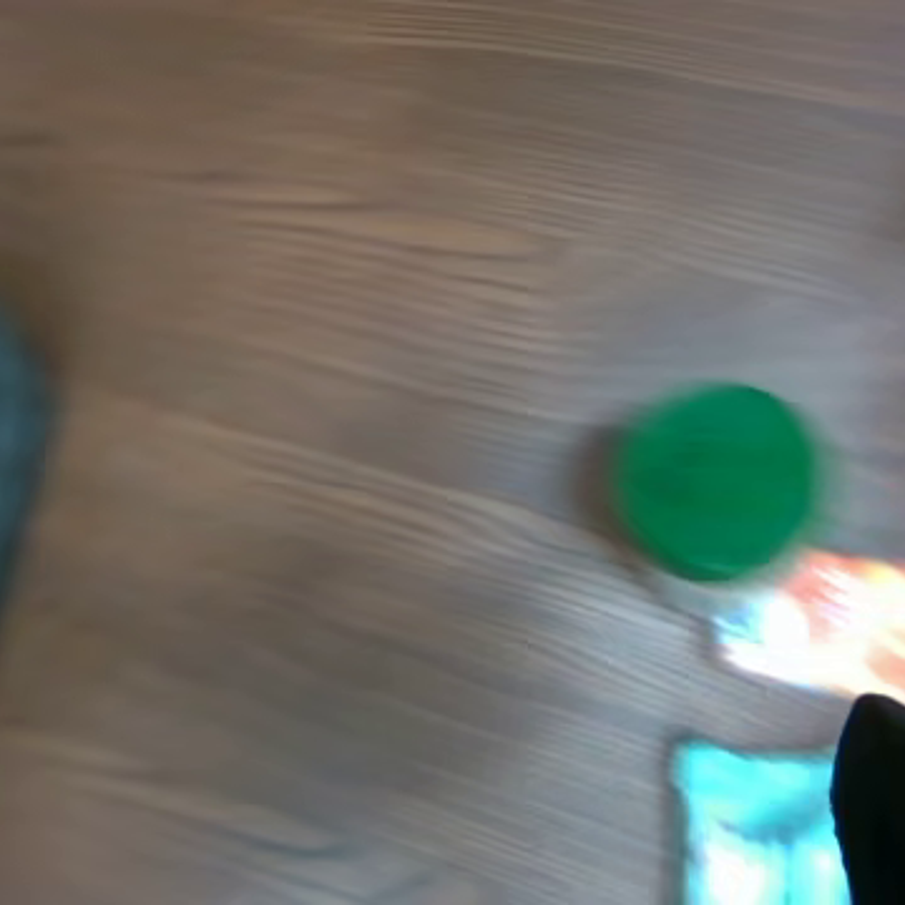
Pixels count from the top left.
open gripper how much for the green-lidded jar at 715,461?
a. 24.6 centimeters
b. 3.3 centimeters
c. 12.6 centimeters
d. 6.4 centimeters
d

